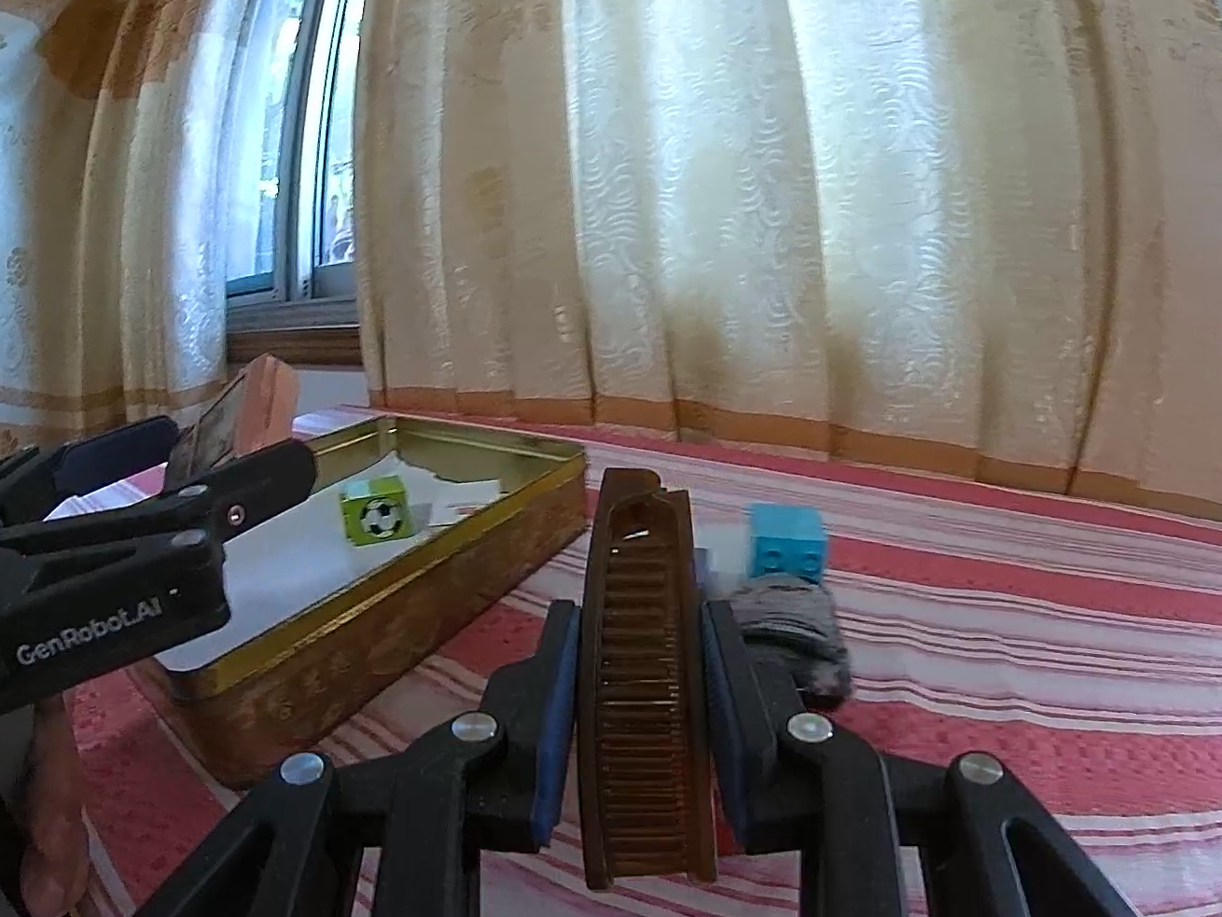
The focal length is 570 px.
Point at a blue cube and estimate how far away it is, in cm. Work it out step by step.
Position in the image: (783, 542)
Edge pixels: (751, 540), (827, 546)
Size in the image = sqrt((827 - 751)^2 + (546 - 540)^2) = 76 px
True size ≈ 3.2 cm
Depth = focal length * true size / size in the image = 570 * 3.2 / 76 = 24.0 cm
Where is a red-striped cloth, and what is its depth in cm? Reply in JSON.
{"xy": [1048, 715], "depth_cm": 18.8}
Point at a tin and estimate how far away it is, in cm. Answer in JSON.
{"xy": [405, 620], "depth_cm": 22.1}
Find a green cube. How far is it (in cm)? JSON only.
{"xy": [375, 514], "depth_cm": 32.2}
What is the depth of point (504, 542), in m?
0.284
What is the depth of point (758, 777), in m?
0.071
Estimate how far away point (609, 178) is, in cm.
49.7
